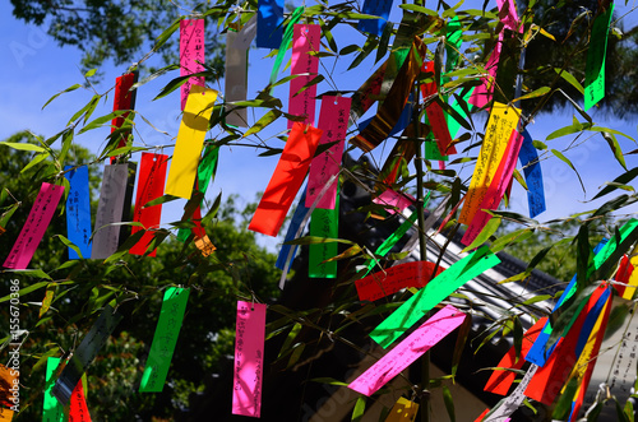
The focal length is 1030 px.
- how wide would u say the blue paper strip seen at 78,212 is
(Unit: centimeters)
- Probably around 5.4 cm.
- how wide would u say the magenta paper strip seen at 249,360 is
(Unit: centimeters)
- Probably around 5.8 cm.
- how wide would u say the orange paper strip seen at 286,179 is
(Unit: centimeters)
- Probably around 5.8 cm.
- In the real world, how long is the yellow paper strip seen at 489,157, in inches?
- Probably 9.4 in.
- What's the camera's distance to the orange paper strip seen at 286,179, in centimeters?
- Estimated at 201.3 cm.
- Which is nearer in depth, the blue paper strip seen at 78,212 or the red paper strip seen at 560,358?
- The red paper strip sits closer.
